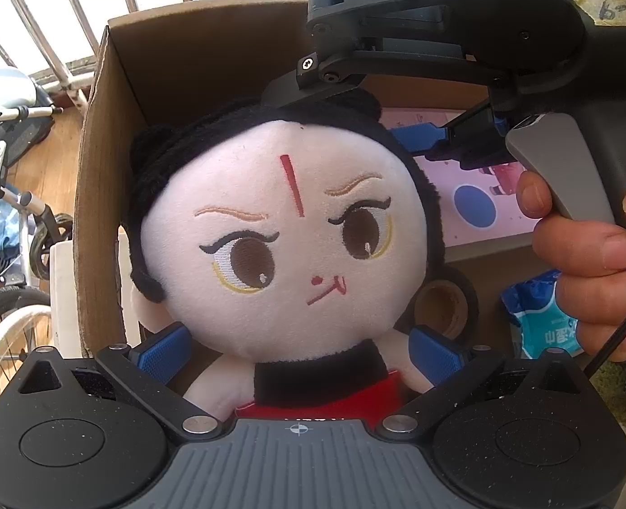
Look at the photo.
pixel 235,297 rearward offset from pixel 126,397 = 0.06 m
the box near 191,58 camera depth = 0.16 m
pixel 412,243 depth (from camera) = 0.15 m
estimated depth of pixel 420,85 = 0.22 m
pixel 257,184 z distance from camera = 0.13 m
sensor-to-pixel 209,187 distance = 0.13 m
